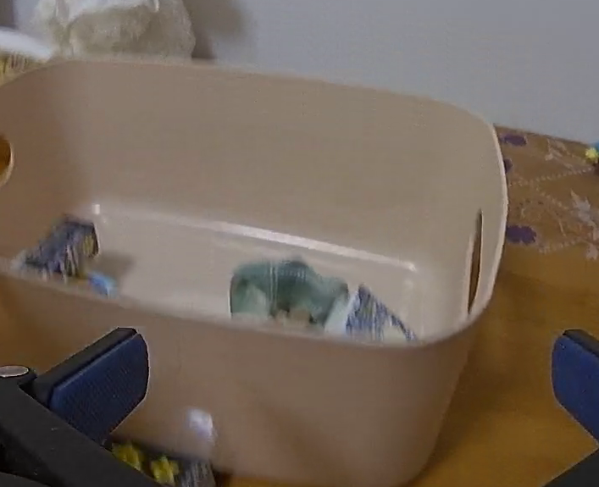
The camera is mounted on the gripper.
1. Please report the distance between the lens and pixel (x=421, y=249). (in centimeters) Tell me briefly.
In this image, the depth of pixel (x=421, y=249) is roughly 39.6 centimeters.
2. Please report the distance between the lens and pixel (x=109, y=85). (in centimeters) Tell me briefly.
In this image, the depth of pixel (x=109, y=85) is roughly 39.9 centimeters.
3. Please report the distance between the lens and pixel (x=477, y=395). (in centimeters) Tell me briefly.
In this image, the depth of pixel (x=477, y=395) is roughly 32.9 centimeters.
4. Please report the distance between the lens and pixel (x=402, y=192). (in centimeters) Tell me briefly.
In this image, the depth of pixel (x=402, y=192) is roughly 38.6 centimeters.
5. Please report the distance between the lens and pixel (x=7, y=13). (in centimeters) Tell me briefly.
In this image, the depth of pixel (x=7, y=13) is roughly 71.6 centimeters.
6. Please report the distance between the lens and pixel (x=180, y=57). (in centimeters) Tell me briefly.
In this image, the depth of pixel (x=180, y=57) is roughly 59.9 centimeters.
